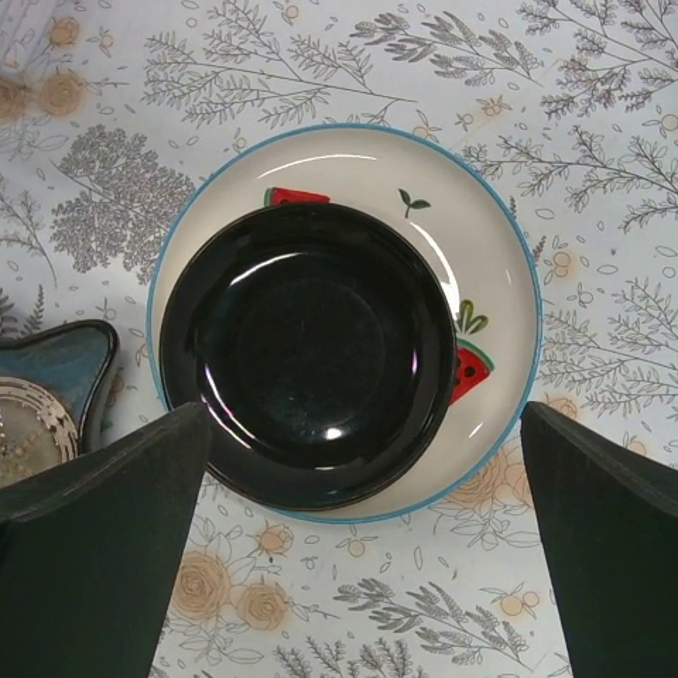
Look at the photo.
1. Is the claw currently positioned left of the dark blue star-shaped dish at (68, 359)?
no
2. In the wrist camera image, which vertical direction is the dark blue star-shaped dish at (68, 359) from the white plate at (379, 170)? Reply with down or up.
down
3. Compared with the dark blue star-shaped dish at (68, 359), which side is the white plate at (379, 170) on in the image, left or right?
right
